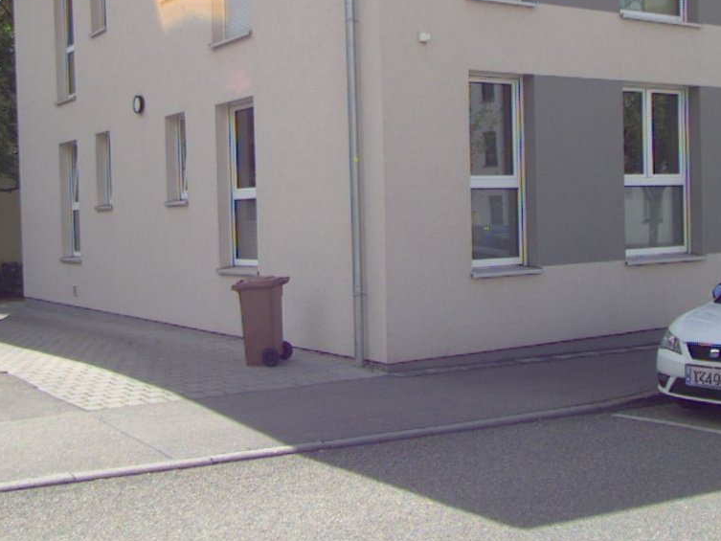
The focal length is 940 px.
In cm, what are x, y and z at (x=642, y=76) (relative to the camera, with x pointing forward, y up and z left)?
(1252, 240, -356)

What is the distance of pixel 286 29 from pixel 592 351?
16.2 feet

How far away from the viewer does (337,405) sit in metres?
7.99

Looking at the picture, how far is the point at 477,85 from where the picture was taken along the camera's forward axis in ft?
42.4

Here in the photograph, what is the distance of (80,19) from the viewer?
1601 centimetres

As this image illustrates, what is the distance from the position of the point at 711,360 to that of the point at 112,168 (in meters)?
10.1

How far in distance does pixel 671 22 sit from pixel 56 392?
353 inches

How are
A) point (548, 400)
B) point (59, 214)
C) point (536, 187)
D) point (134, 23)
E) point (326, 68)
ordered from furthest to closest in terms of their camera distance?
point (59, 214)
point (134, 23)
point (536, 187)
point (326, 68)
point (548, 400)

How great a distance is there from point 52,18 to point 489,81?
9234 mm

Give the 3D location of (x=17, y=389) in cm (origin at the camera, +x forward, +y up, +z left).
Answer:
(807, -101, 303)

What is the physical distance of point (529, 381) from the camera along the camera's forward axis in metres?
9.37

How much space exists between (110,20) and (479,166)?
738 cm

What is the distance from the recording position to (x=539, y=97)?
1116 centimetres

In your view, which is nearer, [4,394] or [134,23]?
[4,394]

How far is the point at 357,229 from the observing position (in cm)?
1000

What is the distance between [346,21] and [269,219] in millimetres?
2618

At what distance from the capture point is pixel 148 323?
43.8 ft

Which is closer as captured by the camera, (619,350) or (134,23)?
(619,350)

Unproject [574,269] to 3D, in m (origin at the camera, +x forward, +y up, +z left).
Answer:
(11.59, 0.02, -2.49)

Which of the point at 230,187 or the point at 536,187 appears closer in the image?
the point at 536,187

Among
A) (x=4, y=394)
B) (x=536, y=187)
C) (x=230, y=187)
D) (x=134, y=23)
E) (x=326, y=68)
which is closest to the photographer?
(x=4, y=394)

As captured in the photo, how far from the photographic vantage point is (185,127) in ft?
42.7

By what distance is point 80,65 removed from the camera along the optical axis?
52.8ft
